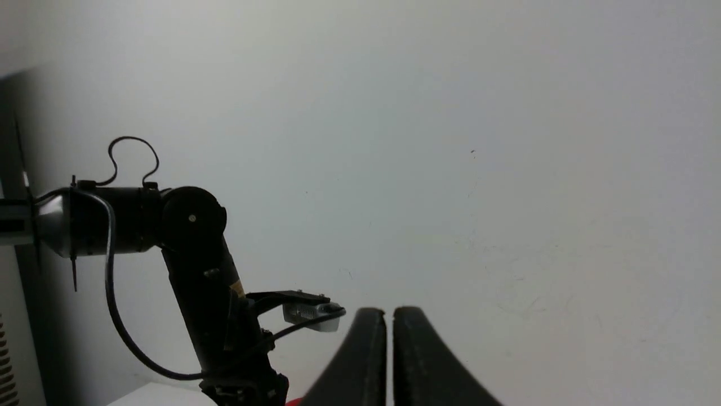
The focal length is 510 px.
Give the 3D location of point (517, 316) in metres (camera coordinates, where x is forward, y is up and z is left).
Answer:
(0.627, -0.128, -0.179)

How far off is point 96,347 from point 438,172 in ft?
2.987

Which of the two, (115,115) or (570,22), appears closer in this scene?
(570,22)

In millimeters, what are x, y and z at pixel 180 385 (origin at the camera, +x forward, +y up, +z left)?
(1054, -355, 392)

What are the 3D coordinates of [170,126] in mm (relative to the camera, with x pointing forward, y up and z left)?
(883, 147, 346)

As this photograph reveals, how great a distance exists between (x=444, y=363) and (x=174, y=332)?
97.0 cm

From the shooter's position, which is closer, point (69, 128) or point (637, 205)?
point (637, 205)

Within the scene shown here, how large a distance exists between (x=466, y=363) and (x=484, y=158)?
272 millimetres

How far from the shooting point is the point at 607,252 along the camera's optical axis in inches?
22.12

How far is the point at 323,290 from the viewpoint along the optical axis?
782 millimetres

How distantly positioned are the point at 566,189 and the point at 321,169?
0.336 metres

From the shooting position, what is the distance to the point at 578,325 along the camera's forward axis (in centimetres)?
59.0

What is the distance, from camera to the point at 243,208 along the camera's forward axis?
83.1 cm

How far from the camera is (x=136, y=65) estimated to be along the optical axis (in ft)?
2.929

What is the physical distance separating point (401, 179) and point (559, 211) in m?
0.203

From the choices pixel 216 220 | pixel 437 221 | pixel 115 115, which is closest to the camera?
pixel 216 220

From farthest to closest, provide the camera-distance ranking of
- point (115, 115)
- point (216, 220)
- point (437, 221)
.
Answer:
point (115, 115), point (437, 221), point (216, 220)

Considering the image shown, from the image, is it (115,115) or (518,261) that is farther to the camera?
(115,115)

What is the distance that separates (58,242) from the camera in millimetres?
396

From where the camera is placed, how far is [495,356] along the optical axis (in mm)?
651

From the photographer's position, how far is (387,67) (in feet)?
2.150

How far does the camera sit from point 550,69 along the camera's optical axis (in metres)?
0.559

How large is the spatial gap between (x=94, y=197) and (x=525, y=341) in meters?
0.493
